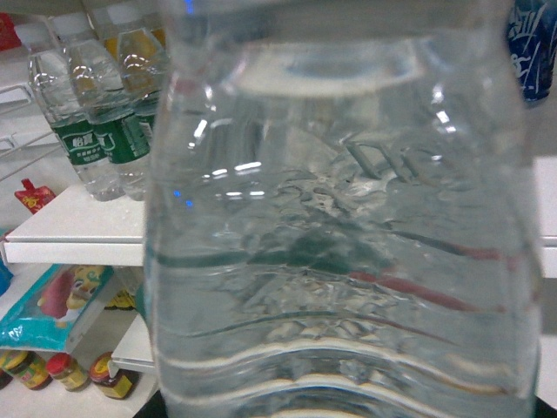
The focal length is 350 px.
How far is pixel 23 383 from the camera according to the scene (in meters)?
0.89

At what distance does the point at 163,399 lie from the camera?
0.311 feet

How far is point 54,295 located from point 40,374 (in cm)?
39.0

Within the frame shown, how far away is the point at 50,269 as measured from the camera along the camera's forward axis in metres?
0.78

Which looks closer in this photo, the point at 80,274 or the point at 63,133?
the point at 63,133

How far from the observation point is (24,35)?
15.39 inches

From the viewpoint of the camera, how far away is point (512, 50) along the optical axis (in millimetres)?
454

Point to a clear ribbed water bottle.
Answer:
[338, 226]

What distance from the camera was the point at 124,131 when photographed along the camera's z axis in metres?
0.42

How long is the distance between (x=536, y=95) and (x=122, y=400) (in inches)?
40.12

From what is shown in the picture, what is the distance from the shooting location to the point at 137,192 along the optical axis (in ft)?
1.56

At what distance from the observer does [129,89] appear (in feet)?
1.28

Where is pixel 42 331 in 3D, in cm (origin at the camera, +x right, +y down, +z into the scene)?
(-43.4, 20.0, 61.6)

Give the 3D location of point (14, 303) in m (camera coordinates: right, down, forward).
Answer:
(-0.579, 0.180, 0.738)

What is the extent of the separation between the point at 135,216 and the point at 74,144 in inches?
4.72

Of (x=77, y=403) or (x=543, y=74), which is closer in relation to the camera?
(x=543, y=74)

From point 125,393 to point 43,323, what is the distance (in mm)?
305

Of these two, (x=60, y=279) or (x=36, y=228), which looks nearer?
(x=36, y=228)
